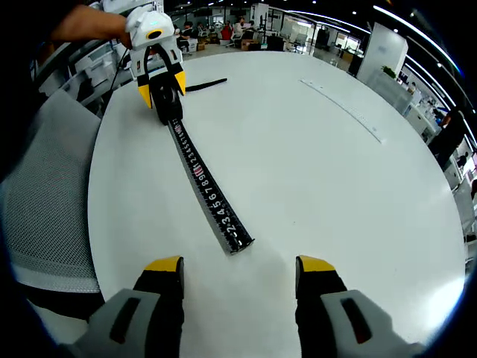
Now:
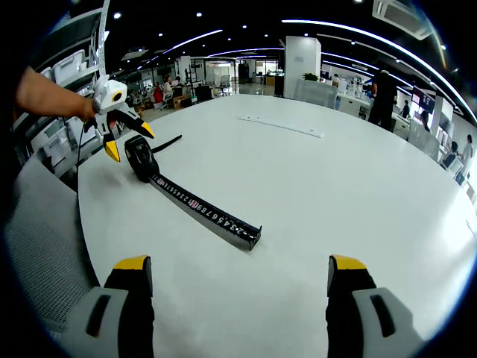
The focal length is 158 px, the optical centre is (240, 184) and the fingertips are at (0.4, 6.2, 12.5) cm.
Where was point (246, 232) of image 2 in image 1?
[237, 234]
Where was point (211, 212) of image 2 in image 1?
[211, 189]
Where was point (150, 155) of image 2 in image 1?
[173, 96]
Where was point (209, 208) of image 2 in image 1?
[211, 183]
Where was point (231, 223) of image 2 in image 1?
[226, 214]
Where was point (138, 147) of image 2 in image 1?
[160, 87]
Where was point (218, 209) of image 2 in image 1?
[219, 189]
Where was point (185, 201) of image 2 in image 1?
[191, 162]
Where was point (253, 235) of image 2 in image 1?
[243, 242]
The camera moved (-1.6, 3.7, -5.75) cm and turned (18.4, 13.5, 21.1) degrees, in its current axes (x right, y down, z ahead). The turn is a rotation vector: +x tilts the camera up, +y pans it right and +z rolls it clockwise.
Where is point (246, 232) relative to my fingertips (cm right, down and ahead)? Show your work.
Match in image 1: (237, 234)
Lens distortion: small
Corrected for the turn = (237, 234) rotated by (-18.4, -13.5, -21.1) degrees = (228, 304)
Shift in y = 304 - 232 = 72 px
Pixels from centre = 304 - 184 = 120 px
Depth = (focal length · move down - pixels from centre · move ahead) / shift = (158 · 3.7 - 120 · (-5.75)) / 72 = (584.6 - (-690)) / 72 = 1274.6 / 72 = 17.7 cm
Right of the camera ≈ 0.7 cm
Down from the camera ≈ 5.6 cm
Offset = (right, down, depth) - fingertips = (0.7, 5.6, 17.7) - (0.4, 6.2, 12.5) = (0.3, -0.6, 5.2) cm
Between the fingers? no
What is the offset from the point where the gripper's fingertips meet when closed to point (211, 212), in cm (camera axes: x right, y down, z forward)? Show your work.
Match in image 1: (211, 189)
Lens distortion: small
Corrected for the turn = (211, 189) rotated by (-18.4, -13.5, -21.1) degrees = (181, 263)
Shift in y = 263 - 212 = 51 px
Pixels from centre = 263 - 184 = 79 px
Depth = (focal length · move down - pixels from centre · move ahead) / shift = (158 · 3.7 - 79 · (-5.75)) / 51 = (584.6 - (-454.25)) / 51 = 1038.85 / 51 = 20.4 cm
Right of the camera ≈ -3.9 cm
Down from the camera ≈ 3.6 cm
Offset = (right, down, depth) - fingertips = (-3.9, 3.6, 20.4) - (0.4, 6.2, 12.5) = (-4.3, -2.6, 7.9) cm
Between the fingers? no
